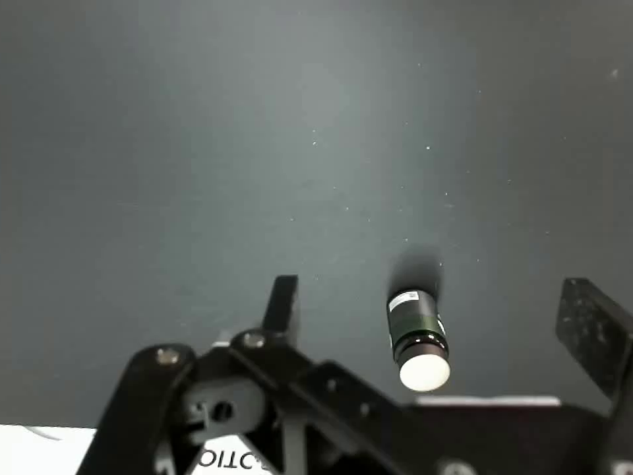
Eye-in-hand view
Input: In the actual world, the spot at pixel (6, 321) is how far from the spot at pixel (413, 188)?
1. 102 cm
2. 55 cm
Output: 2. 55 cm
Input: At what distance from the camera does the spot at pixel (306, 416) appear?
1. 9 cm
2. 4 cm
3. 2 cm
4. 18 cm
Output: 1. 9 cm
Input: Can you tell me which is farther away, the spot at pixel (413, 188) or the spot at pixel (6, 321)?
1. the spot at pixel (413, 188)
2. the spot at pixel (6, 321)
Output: 2. the spot at pixel (6, 321)
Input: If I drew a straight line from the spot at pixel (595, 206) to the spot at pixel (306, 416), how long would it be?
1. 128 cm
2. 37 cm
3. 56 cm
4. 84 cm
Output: 3. 56 cm
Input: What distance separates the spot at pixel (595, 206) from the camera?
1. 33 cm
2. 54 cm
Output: 2. 54 cm
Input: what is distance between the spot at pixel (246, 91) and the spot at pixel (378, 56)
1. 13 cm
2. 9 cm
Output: 1. 13 cm
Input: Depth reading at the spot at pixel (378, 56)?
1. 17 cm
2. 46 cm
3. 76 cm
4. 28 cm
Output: 2. 46 cm
